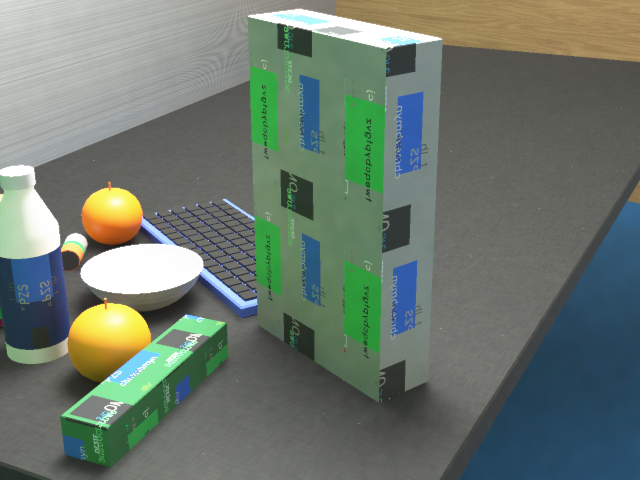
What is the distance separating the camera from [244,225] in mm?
1185

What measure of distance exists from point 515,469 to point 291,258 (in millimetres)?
1098

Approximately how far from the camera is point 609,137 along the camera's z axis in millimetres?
1578

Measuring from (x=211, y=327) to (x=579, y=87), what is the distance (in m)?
1.24

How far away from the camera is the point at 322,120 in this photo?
80.1 centimetres

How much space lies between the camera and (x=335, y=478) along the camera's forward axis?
29.01 inches

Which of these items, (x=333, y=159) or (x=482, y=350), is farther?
(x=482, y=350)

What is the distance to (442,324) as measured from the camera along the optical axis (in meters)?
0.97

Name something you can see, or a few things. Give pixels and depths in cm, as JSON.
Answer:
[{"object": "bottle", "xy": [30, 273], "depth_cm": 86.7}, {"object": "bowl", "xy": [142, 275], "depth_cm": 106.1}]

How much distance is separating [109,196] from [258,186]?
0.30 meters

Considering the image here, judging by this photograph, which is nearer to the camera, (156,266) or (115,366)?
(115,366)

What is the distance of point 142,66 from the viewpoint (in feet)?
5.72

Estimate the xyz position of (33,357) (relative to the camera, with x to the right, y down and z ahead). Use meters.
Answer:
(-0.267, 0.110, 0.899)

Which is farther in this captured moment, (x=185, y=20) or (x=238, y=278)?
(x=185, y=20)

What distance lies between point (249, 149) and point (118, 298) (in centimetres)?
60.5

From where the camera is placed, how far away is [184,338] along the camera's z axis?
868mm

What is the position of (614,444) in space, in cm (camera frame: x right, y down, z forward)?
(58.1, 40.3, 189.9)

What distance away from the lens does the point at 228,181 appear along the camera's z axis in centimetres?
138.3
